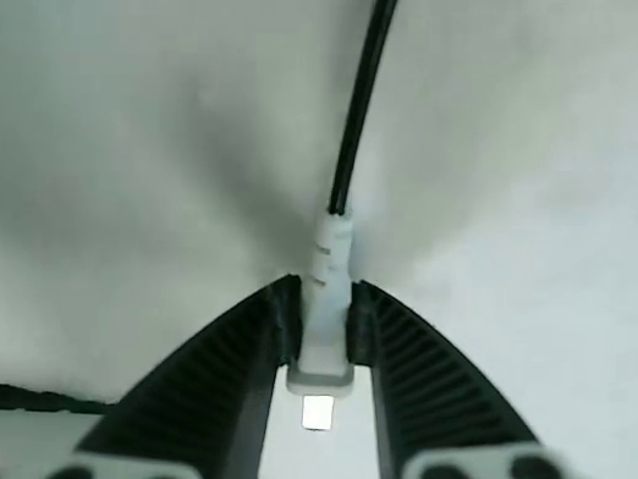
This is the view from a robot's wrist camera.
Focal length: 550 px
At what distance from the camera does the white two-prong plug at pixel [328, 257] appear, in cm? It's roughly 11.5 cm from the lens.
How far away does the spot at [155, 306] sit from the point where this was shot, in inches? Close to 5.4 in.
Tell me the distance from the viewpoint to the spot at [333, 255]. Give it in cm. I'd estimate 11.4 cm.
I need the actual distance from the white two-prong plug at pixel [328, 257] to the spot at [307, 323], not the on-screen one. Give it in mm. roughly 16 mm
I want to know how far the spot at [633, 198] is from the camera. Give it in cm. 10.0 cm.
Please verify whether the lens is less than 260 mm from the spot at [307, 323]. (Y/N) Y
